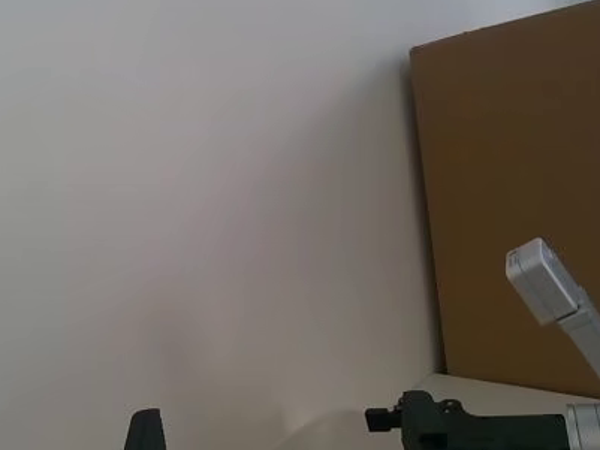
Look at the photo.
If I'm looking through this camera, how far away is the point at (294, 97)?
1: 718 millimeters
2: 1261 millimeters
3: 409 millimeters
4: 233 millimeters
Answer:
1
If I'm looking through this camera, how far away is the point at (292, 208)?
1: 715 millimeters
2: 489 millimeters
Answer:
1
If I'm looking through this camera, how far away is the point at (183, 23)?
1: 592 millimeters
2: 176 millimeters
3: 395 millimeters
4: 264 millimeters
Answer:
1
